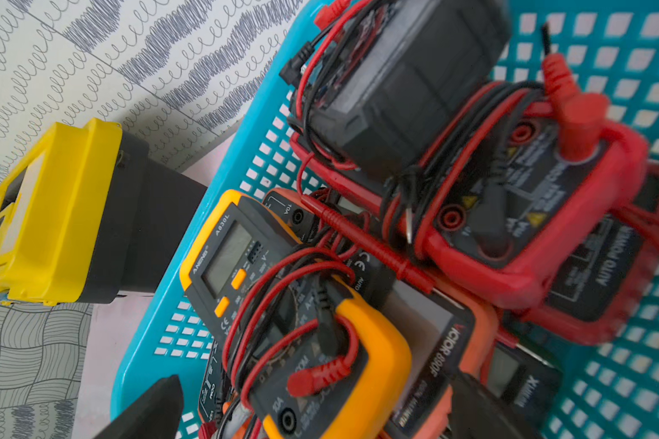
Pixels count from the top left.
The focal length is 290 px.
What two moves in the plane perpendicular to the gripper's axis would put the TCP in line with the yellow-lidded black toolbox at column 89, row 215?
The alignment correction needed for the yellow-lidded black toolbox at column 89, row 215 in the gripper's frame is 21.0 centimeters to the left and 2.2 centimeters down.

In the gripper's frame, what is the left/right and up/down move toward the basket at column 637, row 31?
Aligning the claw with the basket at column 637, row 31 in the gripper's own frame takes 12.5 centimeters to the right and 10.2 centimeters up.

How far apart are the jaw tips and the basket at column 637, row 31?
The basket at column 637, row 31 is located 17.5 centimeters from the end effector's fingertips.

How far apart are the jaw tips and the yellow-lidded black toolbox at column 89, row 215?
The yellow-lidded black toolbox at column 89, row 215 is located 27.7 centimeters from the end effector's fingertips.

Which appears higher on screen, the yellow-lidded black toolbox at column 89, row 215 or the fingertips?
In the image, the yellow-lidded black toolbox at column 89, row 215 appears higher than the fingertips.

